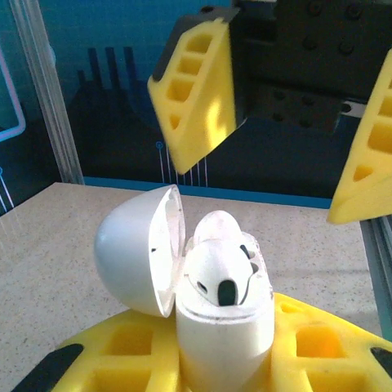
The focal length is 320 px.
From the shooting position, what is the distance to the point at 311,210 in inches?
24.06

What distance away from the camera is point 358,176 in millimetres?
99

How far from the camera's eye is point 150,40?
2.098 ft

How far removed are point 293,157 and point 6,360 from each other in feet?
1.860

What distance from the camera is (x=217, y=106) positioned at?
14.5 centimetres

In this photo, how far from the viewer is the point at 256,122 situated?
64.2 cm

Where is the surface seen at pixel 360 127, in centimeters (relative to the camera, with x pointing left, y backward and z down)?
(-5.5, -10.1, -2.3)

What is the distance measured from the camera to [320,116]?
0.541 feet

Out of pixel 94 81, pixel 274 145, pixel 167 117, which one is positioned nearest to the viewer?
pixel 167 117

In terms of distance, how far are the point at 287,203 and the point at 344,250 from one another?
0.597ft

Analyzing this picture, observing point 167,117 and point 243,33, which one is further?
point 243,33

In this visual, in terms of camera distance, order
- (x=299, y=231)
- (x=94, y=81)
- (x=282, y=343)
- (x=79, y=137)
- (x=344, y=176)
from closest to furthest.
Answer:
(x=282, y=343), (x=344, y=176), (x=299, y=231), (x=94, y=81), (x=79, y=137)

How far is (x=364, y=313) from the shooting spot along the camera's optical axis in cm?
38.5

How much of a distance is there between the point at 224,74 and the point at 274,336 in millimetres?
114

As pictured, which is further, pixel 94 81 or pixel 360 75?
pixel 94 81

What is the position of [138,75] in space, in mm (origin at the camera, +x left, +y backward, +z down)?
(121, -682, -255)

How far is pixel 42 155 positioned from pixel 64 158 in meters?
0.049

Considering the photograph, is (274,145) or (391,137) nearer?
(391,137)

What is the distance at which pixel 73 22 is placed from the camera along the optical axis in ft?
2.209

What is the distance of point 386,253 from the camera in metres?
0.495

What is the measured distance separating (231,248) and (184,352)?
0.86 inches

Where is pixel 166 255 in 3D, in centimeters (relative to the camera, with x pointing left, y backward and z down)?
(0.6, -6.9, 1.3)

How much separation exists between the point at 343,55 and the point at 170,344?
13.9 centimetres
